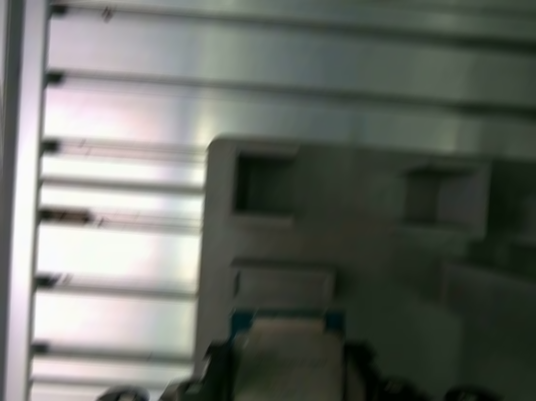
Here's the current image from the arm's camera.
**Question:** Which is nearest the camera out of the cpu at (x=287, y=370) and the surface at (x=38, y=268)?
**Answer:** cpu at (x=287, y=370)

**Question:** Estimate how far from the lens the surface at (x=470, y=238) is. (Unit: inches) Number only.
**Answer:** 7.2

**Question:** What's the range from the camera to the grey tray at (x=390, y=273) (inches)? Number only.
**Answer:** 8.6

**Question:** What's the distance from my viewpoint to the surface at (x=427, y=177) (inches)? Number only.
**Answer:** 8.6

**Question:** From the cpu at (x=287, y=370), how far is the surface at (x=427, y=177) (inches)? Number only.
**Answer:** 5.4

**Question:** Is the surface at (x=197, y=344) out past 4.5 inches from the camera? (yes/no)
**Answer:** yes

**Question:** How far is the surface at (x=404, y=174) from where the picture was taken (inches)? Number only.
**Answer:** 8.5

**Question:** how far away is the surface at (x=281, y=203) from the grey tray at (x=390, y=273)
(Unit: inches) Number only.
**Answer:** 3.0

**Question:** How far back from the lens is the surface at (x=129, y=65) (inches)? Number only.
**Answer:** 8.7

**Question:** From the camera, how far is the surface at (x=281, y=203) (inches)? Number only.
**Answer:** 8.5

